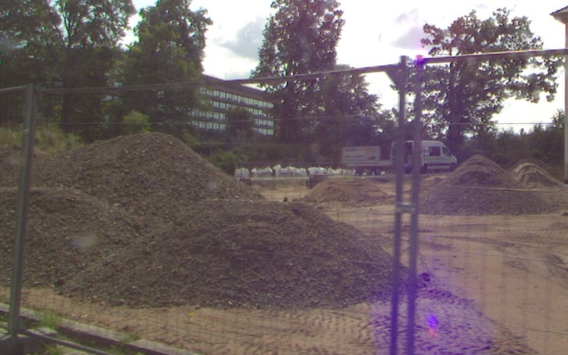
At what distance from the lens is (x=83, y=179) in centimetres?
1300

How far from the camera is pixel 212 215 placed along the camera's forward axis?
10.0 metres

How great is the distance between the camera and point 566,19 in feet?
118

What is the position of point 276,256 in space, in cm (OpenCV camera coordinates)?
(-7, 102, 923)

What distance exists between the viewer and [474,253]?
12.9m

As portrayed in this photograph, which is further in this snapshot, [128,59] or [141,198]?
[128,59]

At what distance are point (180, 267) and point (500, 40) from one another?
69.3 meters

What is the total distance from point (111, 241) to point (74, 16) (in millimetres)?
79815

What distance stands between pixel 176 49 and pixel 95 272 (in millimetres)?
71518

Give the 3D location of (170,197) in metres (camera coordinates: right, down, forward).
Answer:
(-1.95, 0.33, 12.52)

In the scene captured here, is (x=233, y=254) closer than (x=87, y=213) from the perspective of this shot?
Yes

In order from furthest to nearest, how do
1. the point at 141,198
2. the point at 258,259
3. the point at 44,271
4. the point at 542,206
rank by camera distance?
the point at 542,206 → the point at 141,198 → the point at 44,271 → the point at 258,259

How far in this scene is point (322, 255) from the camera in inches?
370

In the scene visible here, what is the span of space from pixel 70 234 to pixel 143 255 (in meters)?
1.93

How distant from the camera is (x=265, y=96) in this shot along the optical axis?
3158 inches

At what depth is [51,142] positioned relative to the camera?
4808cm

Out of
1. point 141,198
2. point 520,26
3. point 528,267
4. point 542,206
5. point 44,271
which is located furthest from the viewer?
point 520,26

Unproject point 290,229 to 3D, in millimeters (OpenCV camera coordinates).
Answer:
(119, 707, 9657)

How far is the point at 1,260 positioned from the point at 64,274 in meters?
1.00

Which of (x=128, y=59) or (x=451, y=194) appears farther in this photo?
(x=128, y=59)

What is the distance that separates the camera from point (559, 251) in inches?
500

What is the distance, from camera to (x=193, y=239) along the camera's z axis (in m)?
9.61

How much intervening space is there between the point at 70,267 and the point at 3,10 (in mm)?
81746
